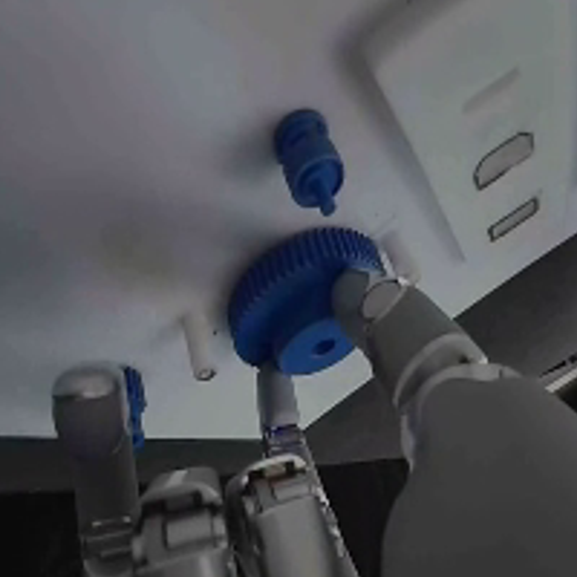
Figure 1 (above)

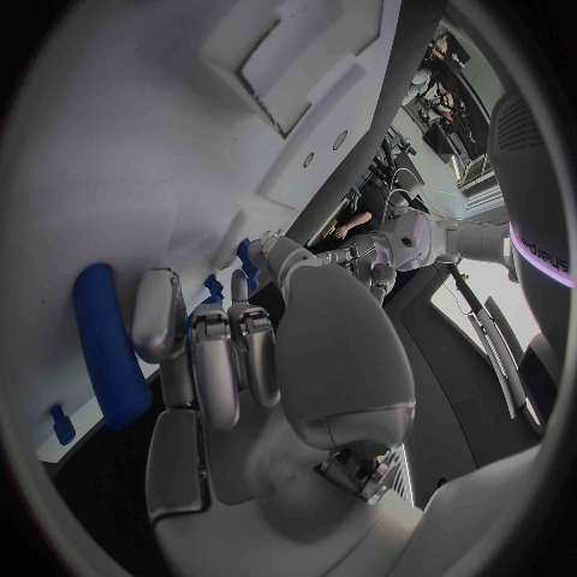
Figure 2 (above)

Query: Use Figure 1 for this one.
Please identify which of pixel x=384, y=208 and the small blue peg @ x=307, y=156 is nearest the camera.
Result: the small blue peg @ x=307, y=156
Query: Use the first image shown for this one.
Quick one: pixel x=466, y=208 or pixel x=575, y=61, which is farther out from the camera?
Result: pixel x=466, y=208
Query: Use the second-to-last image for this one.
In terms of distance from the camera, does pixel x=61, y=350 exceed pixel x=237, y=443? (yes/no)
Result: no
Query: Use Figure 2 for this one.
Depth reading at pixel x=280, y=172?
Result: 10.6 cm
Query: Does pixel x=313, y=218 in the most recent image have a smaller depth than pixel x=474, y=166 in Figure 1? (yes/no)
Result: no
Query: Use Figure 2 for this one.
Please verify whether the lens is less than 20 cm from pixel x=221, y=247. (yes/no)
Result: yes
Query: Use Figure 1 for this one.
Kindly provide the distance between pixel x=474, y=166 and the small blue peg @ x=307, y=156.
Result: 6.2 cm
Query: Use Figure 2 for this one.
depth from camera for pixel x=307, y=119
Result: 8.7 cm
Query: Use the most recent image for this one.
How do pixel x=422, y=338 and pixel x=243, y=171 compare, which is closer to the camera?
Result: pixel x=243, y=171
